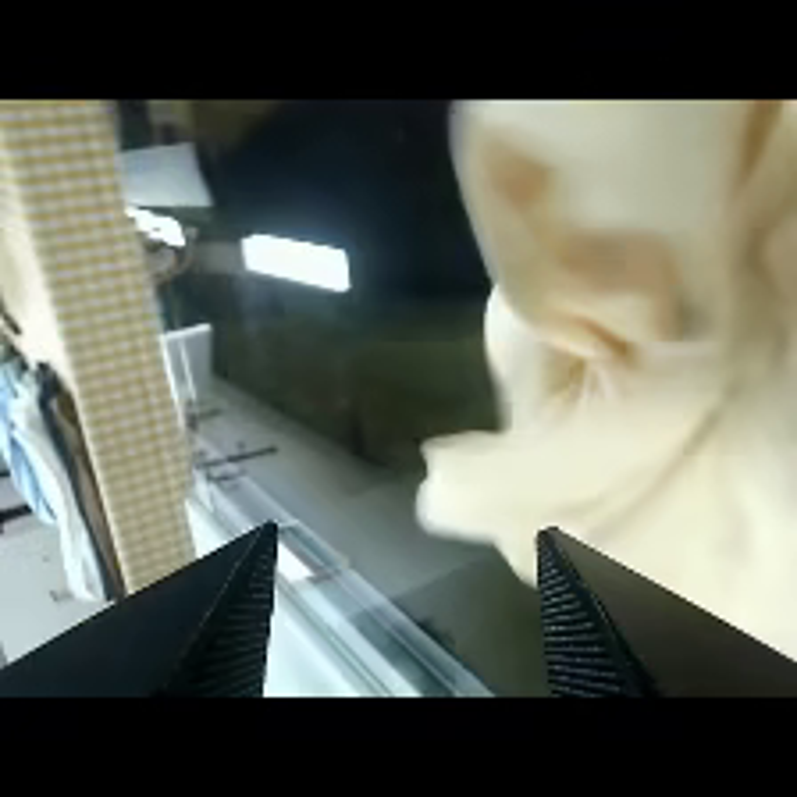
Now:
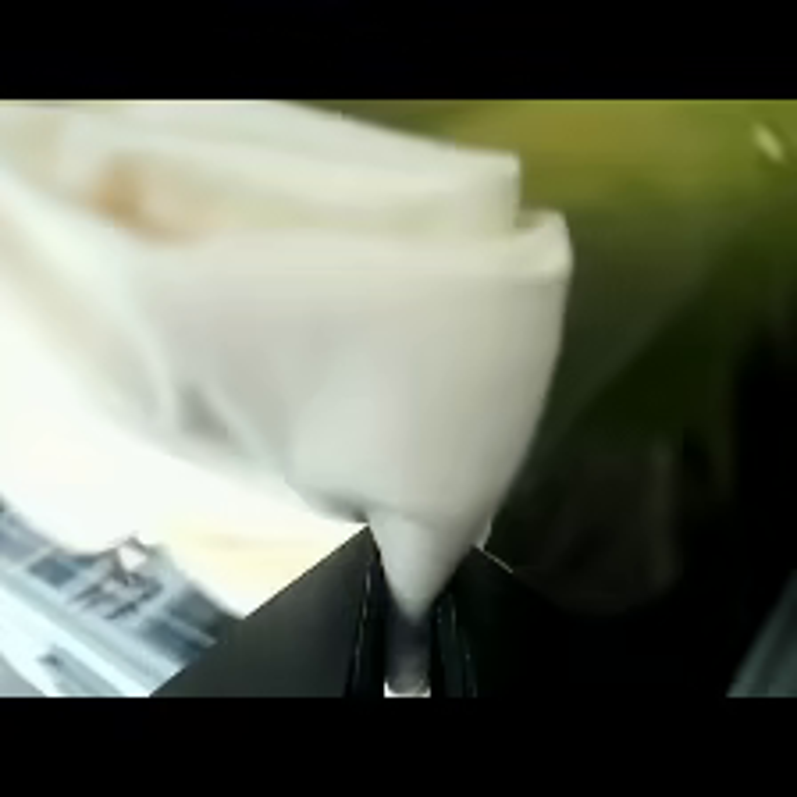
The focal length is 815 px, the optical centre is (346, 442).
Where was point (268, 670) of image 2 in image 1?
on the gripper
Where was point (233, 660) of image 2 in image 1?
on the gripper
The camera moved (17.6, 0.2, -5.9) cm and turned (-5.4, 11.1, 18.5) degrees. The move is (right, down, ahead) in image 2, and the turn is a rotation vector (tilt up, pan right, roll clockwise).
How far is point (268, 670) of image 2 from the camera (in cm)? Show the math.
Match in image 1: it moves with the camera, so can't triangulate
Depth ≈ 10.8 cm
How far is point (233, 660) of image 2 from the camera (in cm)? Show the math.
Match in image 1: it moves with the camera, so can't triangulate
Depth ≈ 11.2 cm
